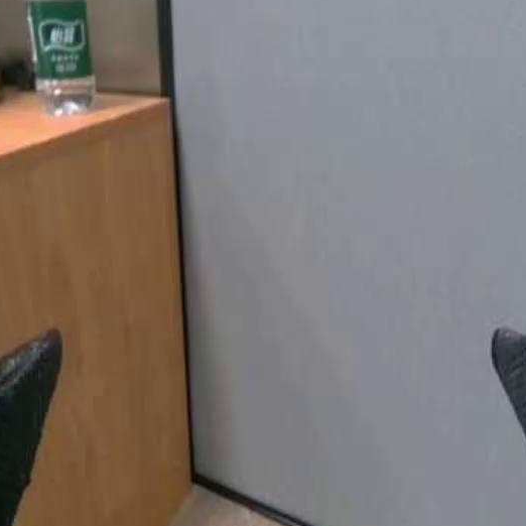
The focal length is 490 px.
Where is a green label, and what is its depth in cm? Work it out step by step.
Pixel: (58, 20)
Opposite edges: (32, 41), (87, 36)
Apparent size = √((87 - 32)² + (41 - 36)²) = 55 px
Physical size ≈ 5.4 cm
Distance = focal length × physical size / apparent size = 490 × 5.4 / 55 = 48.1 cm
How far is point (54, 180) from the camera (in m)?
0.44
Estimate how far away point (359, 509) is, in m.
0.64
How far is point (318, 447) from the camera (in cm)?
64.0
